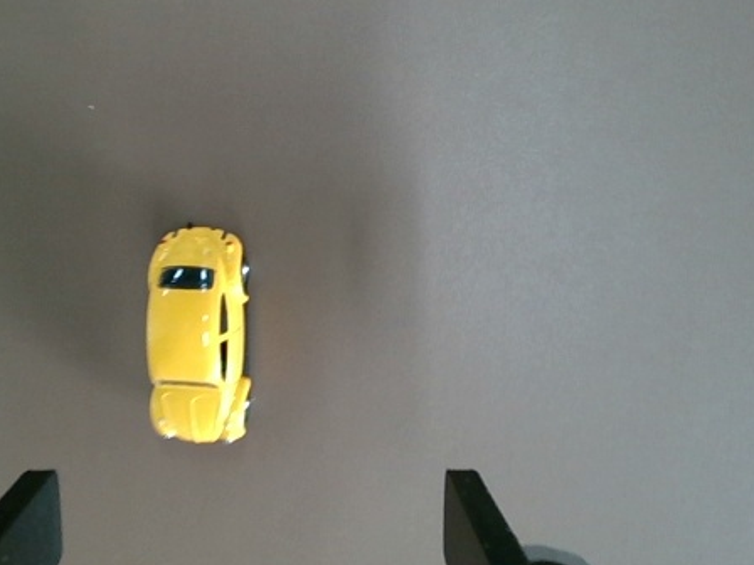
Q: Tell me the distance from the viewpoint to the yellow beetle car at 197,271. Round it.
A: Estimated at 29cm.
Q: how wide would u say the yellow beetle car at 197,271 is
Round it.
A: About 5cm across.
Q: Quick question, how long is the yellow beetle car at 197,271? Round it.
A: Approximately 10cm.
